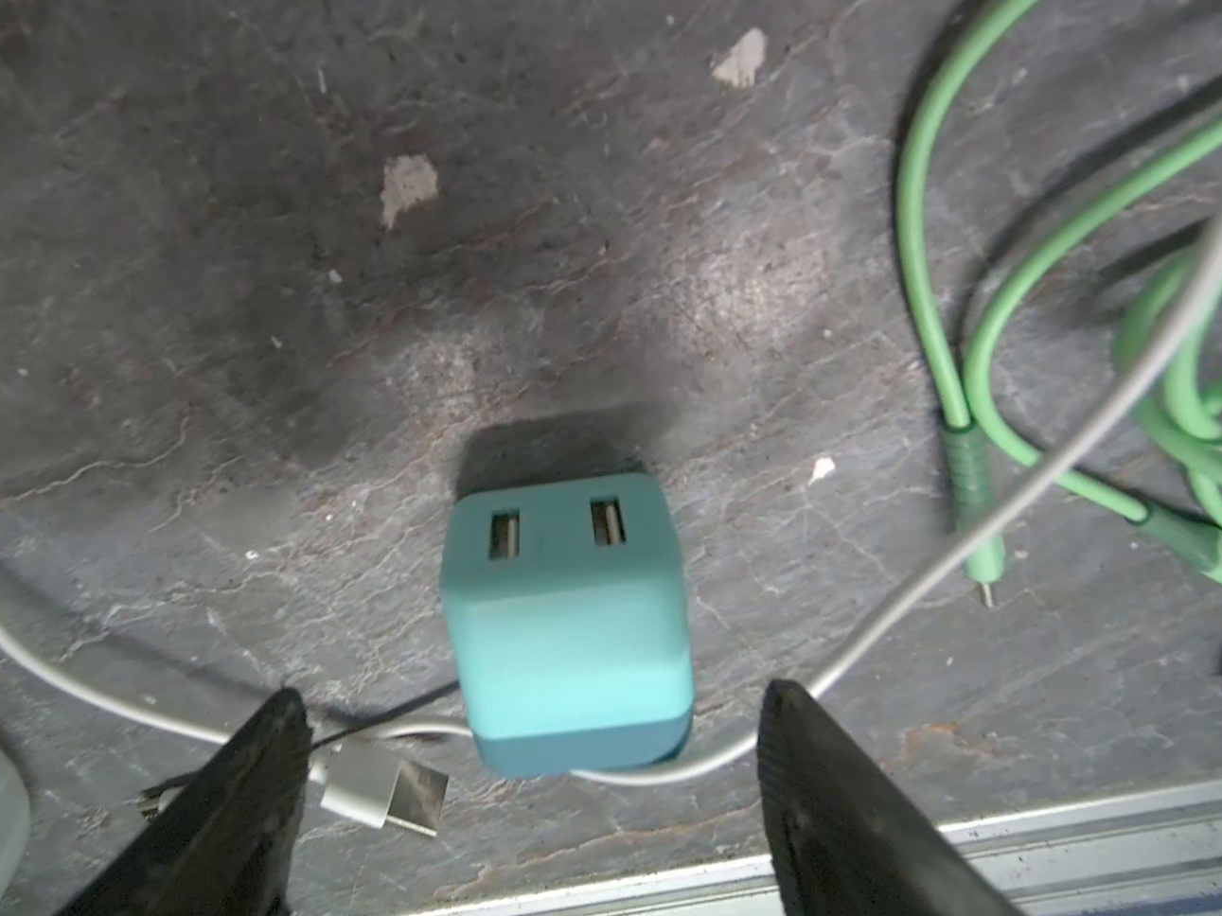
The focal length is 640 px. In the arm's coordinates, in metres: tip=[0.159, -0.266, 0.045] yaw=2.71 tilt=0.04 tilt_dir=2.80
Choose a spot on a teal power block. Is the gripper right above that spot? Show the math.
Teal power block: pixel (566, 600)
Going straight down, the gripper lands at: (534, 676)
Offset right in the picture: about 0.005 m
Offset up in the picture: about 0.013 m
Picture right, in the arm's axes = (cos(yaw), sin(yaw)) = (cos(2.71), sin(2.71)) = (-0.908, 0.418)
Picture up, in the arm's axes = (-sin(yaw), cos(yaw)) = (-0.418, -0.908)
Move = offset right * picture right + offset up * picture up = 0.005 * (-0.908, 0.418) + 0.013 * (-0.418, -0.908) = (-0.010, -0.010) m
Target = tip + move = (0.159, -0.266) + (-0.010, -0.010) = (0.149, -0.276) m
Distance to move = sqrt((-0.010)^2 + (-0.010)^2) = 0.014 m
Lined up (within 0.02 m)? 0.014 < 0.02, so yes
